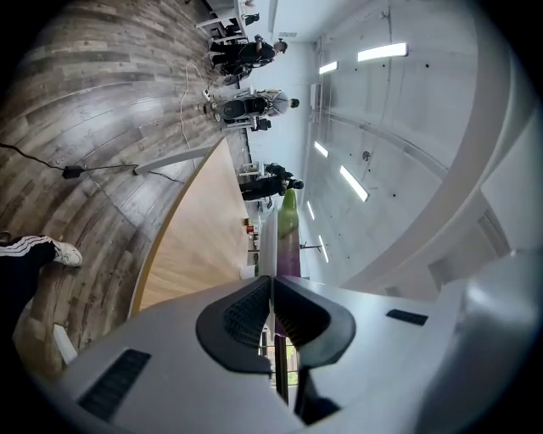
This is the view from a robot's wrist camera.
**Figure out whether the surface at (344,211) or the surface at (166,128) is nearer the camera.**
The surface at (166,128)

**Figure out whether the surface at (178,173) or the surface at (310,261) is nearer the camera.**
The surface at (178,173)

**Figure out whether the surface at (265,151) or the surface at (339,113) is nearer the camera.**
The surface at (339,113)

**Work out how far the surface at (267,132) is from the camera's viewpoint.**
4.90 m

**Compute the norm of the vector from the surface at (310,261) to the surface at (166,128).**
5.98 m

**I'd like to know the distance between the surface at (339,113) and the surface at (178,173).**
4.82 m

